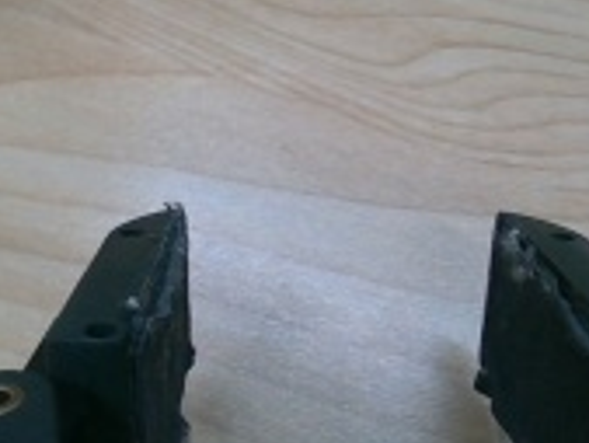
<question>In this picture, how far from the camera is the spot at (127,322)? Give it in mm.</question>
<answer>about 72 mm</answer>
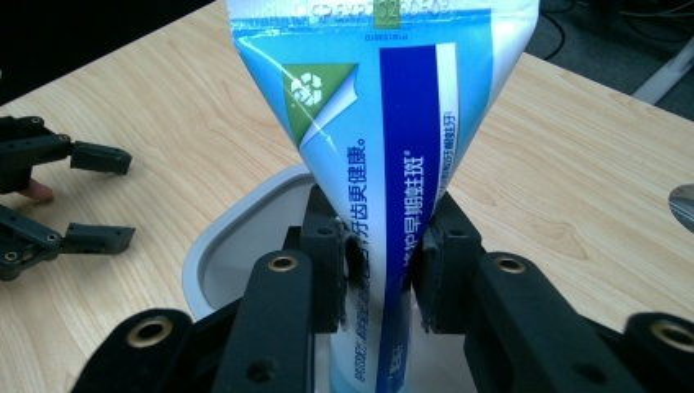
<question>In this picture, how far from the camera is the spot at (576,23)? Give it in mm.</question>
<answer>about 1408 mm</answer>
